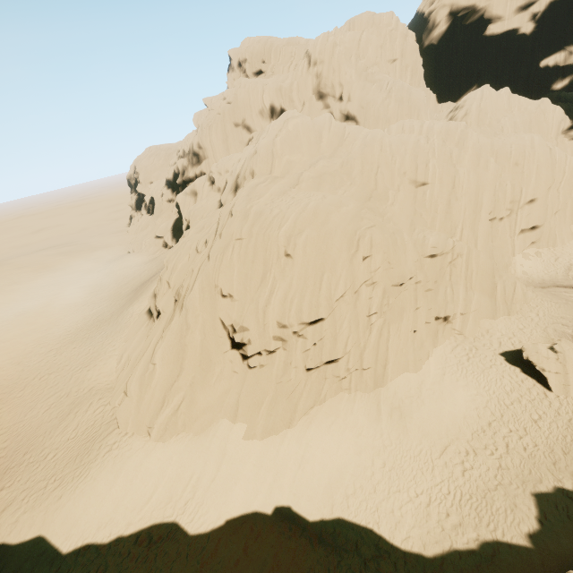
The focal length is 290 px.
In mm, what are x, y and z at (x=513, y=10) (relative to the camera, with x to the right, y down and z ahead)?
(29162, -35490, 36812)

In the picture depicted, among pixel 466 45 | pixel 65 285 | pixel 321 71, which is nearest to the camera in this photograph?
pixel 65 285

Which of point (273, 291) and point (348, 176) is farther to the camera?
point (348, 176)

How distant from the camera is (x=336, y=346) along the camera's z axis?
50.1ft

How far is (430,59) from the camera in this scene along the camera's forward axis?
145 feet

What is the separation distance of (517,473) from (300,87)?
139ft

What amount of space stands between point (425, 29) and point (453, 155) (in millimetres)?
33494

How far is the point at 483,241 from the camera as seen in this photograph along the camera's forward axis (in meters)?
25.7

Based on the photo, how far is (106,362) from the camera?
20.5 meters

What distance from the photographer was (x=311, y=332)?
14.8 metres

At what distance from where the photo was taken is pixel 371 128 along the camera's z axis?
3272cm

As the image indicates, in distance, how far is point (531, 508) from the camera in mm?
11594

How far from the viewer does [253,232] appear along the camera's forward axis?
15.5 meters

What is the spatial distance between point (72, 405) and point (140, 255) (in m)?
28.2

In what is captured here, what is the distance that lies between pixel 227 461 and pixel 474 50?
57454mm

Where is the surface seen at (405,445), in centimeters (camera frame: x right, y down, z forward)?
(607, 813, 1465)

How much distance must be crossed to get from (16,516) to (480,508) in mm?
20239

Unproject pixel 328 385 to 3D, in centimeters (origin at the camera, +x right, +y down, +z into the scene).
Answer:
(229, 544, 1574)

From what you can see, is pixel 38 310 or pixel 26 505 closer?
pixel 26 505

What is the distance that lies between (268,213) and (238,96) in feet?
94.6

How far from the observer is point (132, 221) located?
2589 inches

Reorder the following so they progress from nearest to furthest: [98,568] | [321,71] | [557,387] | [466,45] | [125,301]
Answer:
1. [98,568]
2. [557,387]
3. [125,301]
4. [321,71]
5. [466,45]

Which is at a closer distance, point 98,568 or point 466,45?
point 98,568
